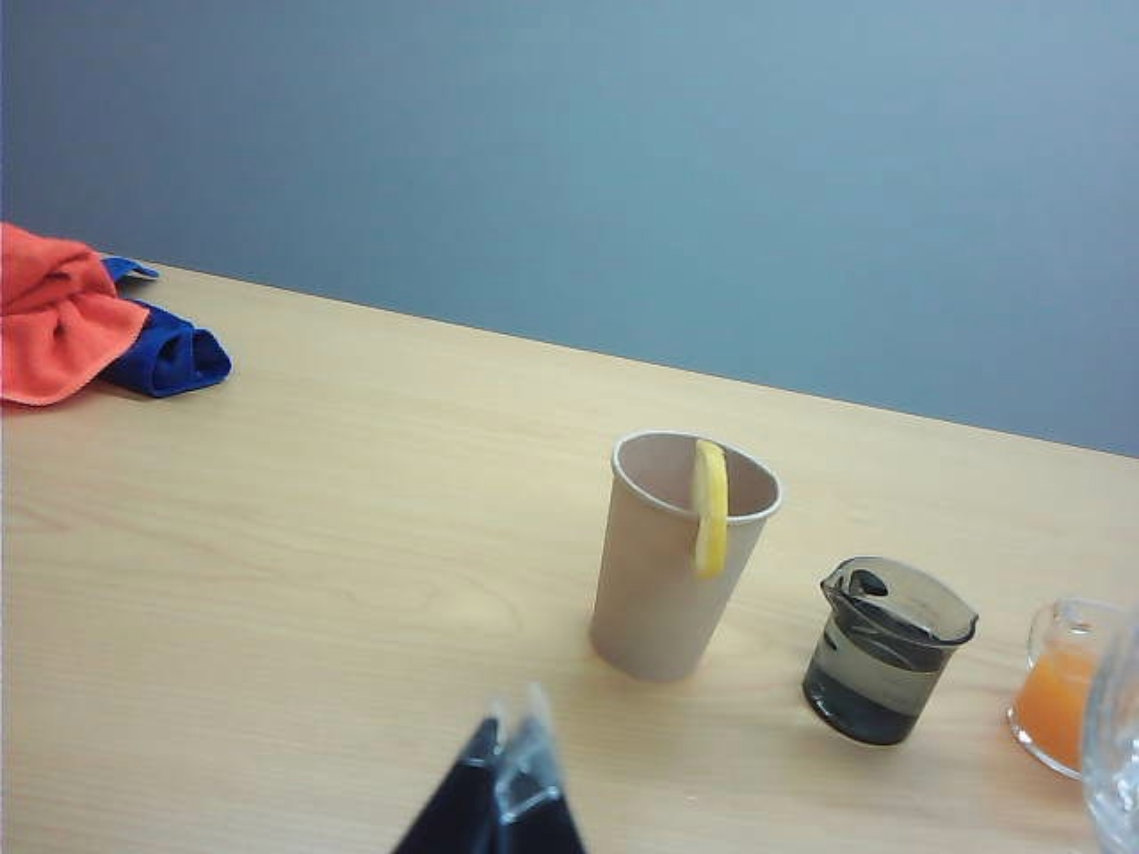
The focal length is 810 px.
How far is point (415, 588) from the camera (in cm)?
38.3
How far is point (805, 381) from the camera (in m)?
0.790
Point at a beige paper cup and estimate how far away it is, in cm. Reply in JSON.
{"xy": [675, 557], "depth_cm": 31.8}
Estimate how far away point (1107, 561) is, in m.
0.566
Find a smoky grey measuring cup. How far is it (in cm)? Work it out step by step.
Pixel: (885, 650)
Endpoints: (824, 720), (922, 571)
Size in pixels = √((922 - 824)² + (720 - 571)²) = 178 px
True size ≈ 8.0 cm
Distance = focal length · true size / size in pixels = 810 · 8.0 / 178 = 36.4 cm
